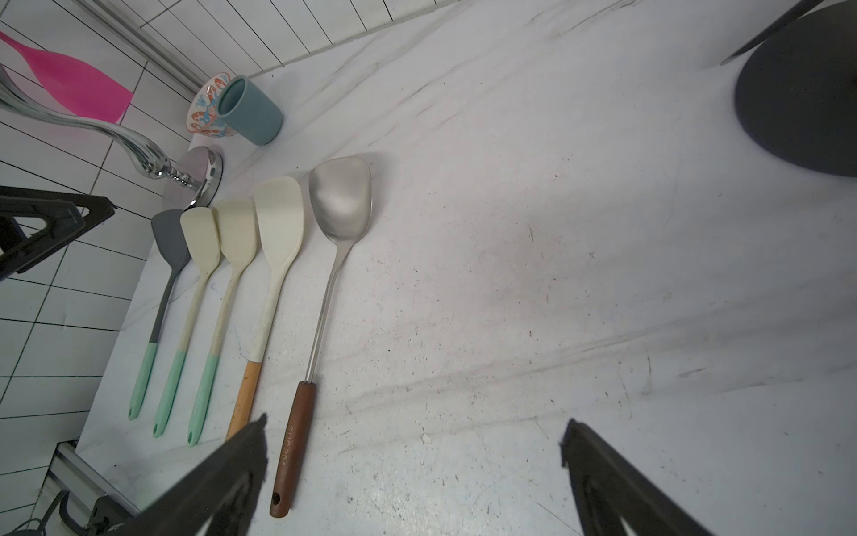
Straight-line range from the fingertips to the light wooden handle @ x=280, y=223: 375 mm.
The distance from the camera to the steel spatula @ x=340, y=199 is 366 mm.
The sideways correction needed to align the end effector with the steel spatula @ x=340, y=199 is 95 mm to the left.
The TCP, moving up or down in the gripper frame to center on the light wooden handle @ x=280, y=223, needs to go 43 mm down.
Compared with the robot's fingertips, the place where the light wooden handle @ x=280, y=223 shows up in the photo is higher.
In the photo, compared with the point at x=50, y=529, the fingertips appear higher.
